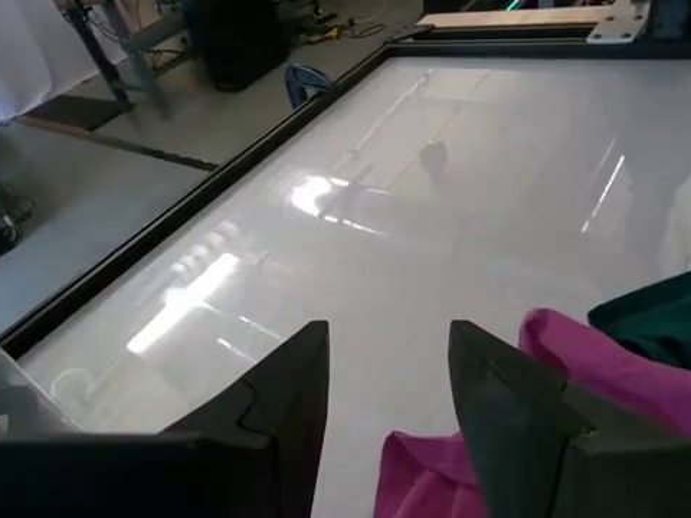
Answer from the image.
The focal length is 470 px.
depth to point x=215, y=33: 335cm
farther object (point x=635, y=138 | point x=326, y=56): point x=326, y=56
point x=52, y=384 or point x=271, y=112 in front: point x=52, y=384
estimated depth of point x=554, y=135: 46cm
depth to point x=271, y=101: 321cm
